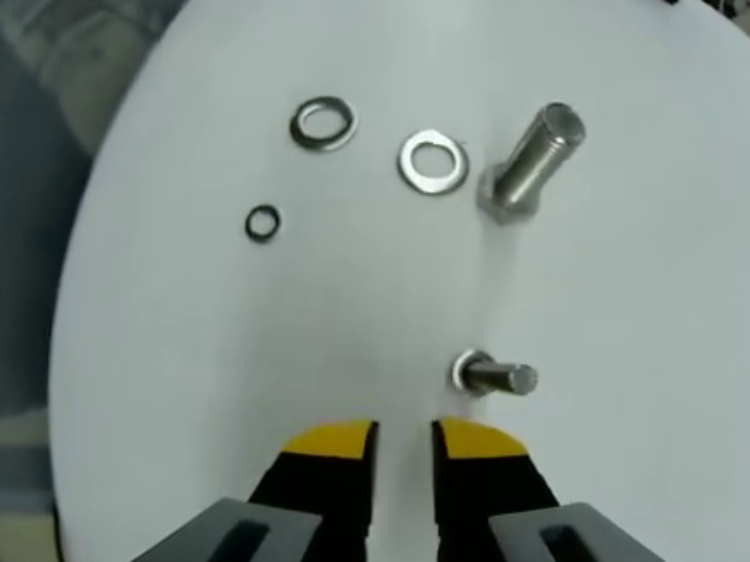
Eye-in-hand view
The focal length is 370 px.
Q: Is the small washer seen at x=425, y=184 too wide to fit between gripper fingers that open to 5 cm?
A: Nope
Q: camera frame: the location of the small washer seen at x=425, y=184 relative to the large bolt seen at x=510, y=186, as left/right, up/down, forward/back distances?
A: Left by 3.6 cm, then up by 0.4 cm, then forward by 2.0 cm
